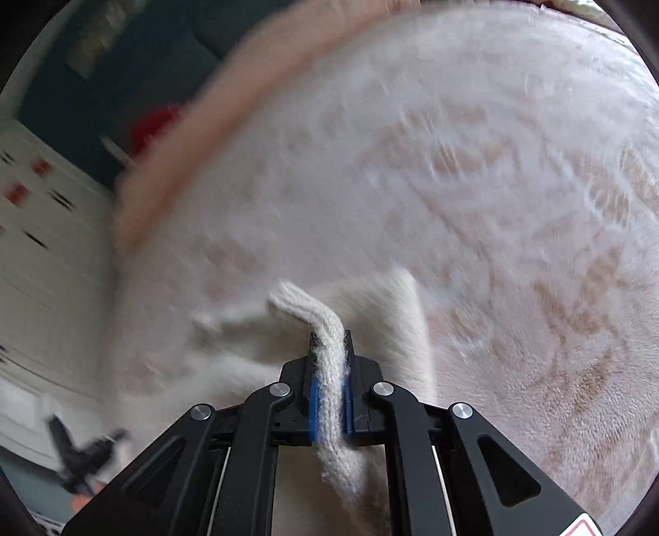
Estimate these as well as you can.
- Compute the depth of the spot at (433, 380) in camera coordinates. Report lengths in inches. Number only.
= 4.7
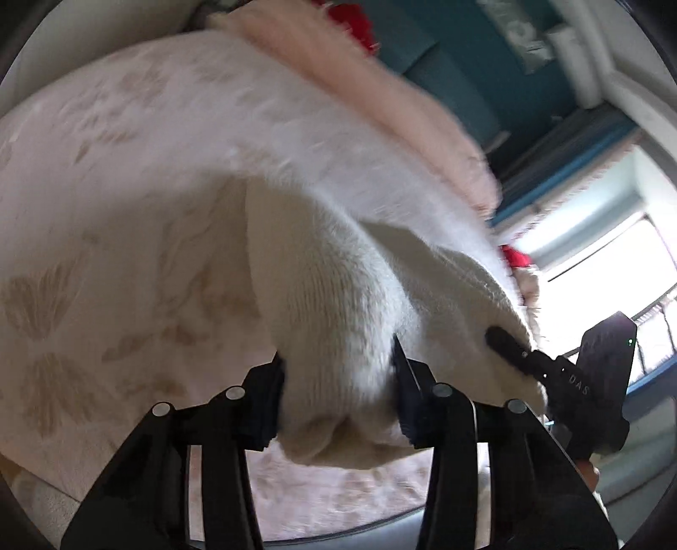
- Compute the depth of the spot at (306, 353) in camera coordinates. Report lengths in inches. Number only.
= 3.7
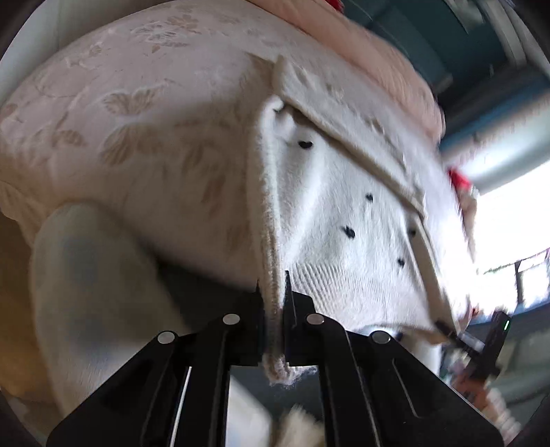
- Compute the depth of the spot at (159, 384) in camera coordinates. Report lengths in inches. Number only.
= 1.6
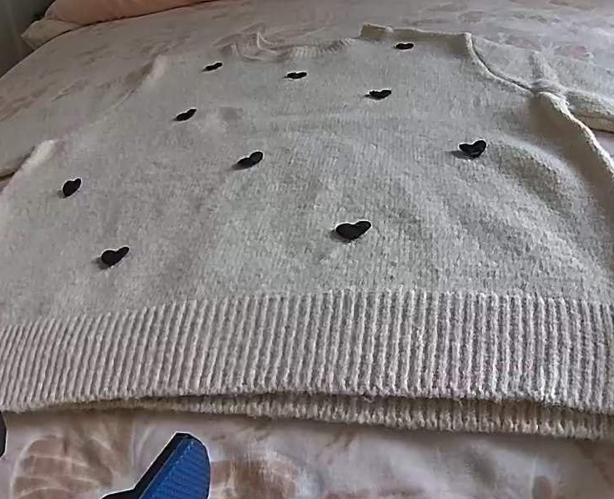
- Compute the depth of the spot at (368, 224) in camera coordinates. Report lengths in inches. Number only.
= 11.5
